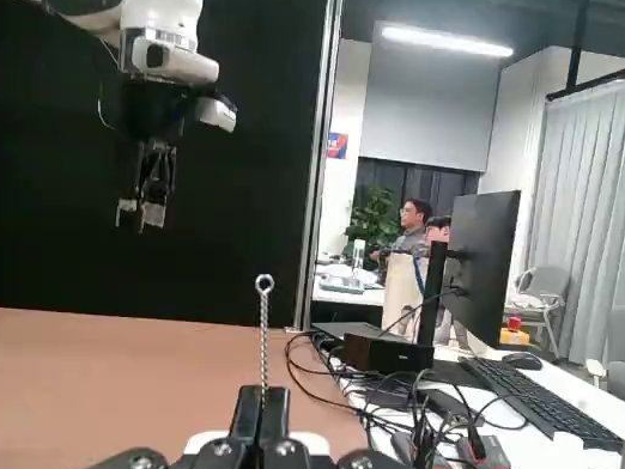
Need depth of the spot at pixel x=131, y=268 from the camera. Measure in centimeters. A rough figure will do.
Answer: 130 cm
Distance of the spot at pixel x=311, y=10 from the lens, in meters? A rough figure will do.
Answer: 1.30 m
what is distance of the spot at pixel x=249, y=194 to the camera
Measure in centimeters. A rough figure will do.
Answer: 133 cm
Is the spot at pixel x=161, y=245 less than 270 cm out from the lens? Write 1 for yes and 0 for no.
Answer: 1
